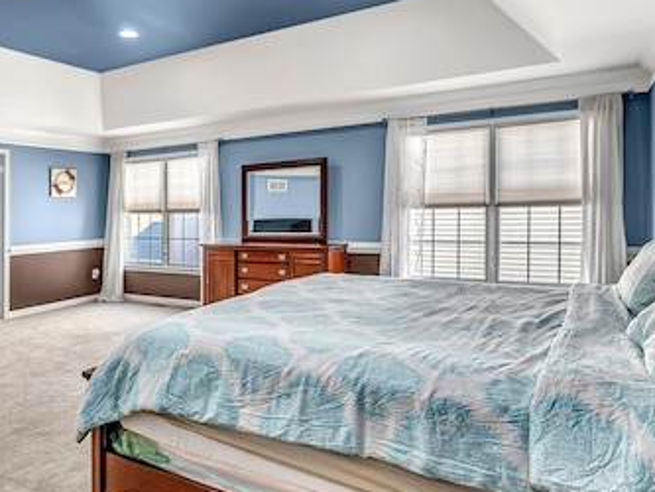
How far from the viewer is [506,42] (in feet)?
13.7

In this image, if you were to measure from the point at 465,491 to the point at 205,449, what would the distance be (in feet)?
2.99

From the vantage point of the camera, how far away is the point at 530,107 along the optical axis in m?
5.00

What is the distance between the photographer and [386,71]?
466cm

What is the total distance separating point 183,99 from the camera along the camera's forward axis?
18.3 ft

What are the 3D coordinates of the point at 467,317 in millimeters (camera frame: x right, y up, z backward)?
(608, -312, -2562)

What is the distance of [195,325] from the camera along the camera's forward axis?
2222 mm

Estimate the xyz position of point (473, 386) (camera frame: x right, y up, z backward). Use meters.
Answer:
(0.41, -0.40, -1.66)

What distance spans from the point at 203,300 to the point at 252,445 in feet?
14.8

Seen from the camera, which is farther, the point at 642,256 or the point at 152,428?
the point at 642,256

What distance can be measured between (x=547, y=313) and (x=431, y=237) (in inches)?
113

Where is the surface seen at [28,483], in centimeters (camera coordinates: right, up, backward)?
(-149, -117, -254)

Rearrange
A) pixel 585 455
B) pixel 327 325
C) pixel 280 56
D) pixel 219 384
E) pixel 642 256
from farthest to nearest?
pixel 280 56
pixel 642 256
pixel 327 325
pixel 219 384
pixel 585 455

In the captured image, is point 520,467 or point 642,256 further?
point 642,256

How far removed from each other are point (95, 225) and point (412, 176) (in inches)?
183

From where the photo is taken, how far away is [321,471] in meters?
1.83

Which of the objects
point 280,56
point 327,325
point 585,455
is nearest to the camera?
point 585,455

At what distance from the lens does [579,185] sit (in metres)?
4.96

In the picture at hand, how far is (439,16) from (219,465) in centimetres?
364

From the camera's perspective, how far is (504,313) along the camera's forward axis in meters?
2.68

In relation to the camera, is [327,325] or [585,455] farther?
[327,325]

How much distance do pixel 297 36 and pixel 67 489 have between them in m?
3.91

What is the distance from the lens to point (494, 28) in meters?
4.14
